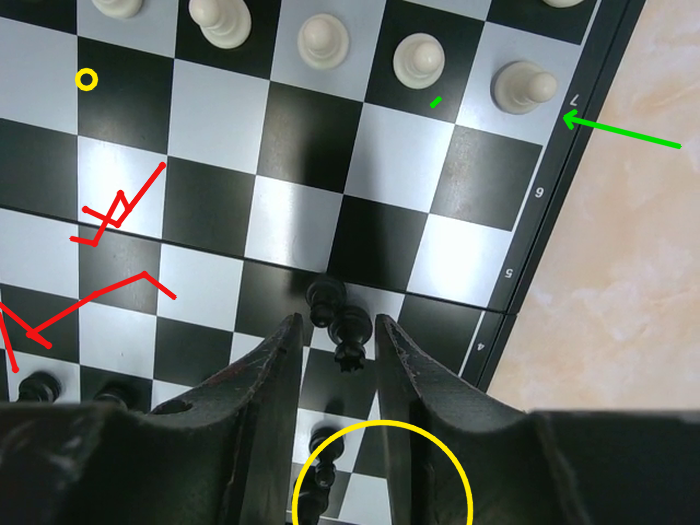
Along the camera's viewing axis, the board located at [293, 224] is 15.7 centimetres out.
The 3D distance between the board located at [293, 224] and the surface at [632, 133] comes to 13.1 centimetres.
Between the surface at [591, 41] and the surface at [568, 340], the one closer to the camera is the surface at [591, 41].
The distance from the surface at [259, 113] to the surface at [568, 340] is 16.1 centimetres.
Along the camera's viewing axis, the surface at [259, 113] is 14.3 centimetres out.
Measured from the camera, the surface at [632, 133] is 15.8 centimetres away.
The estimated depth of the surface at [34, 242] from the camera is 16.1 centimetres.
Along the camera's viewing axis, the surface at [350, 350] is 14.7 centimetres out.
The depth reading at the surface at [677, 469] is 3.2 centimetres.
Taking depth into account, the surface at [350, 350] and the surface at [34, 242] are 12.7 centimetres apart.
